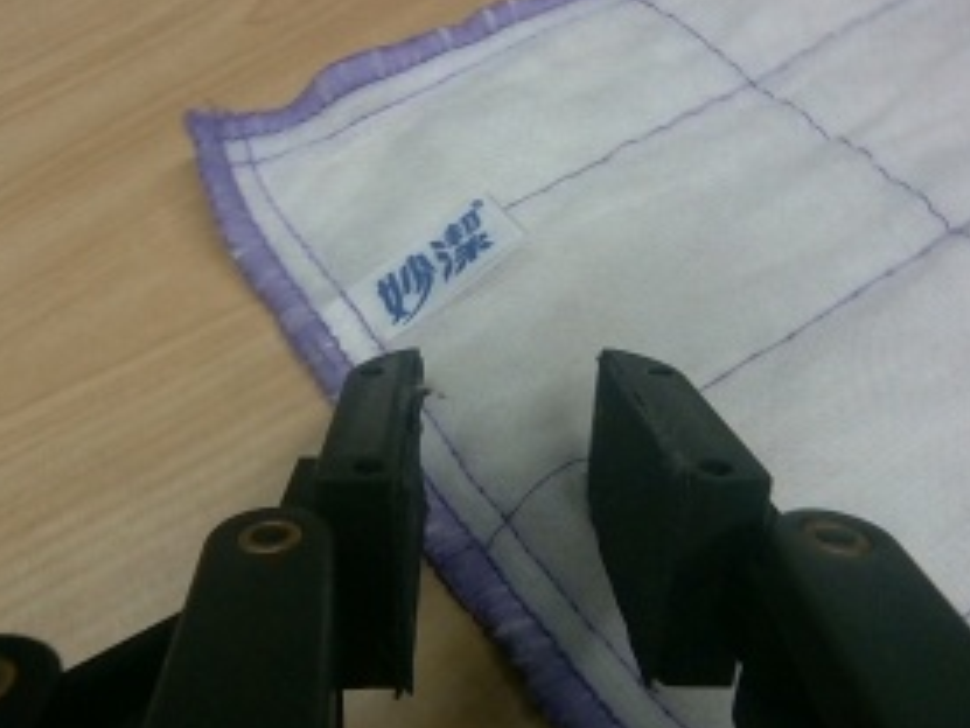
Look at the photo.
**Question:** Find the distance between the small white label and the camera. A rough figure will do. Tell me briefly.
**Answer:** Measured from the camera, the small white label is 5 inches away.

